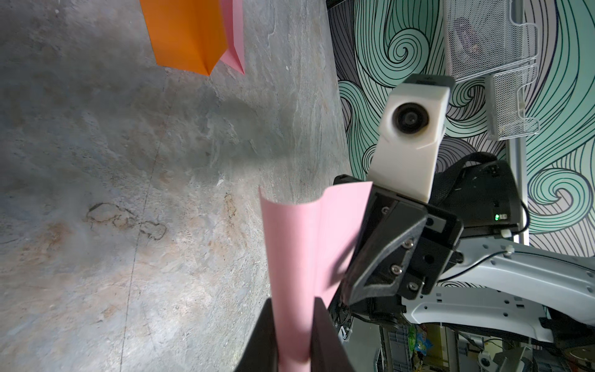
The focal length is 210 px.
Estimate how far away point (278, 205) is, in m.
0.047
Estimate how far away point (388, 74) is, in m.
0.646
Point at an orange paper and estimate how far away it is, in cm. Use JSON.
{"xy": [184, 24], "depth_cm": 22.7}
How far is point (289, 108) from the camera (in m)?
0.402
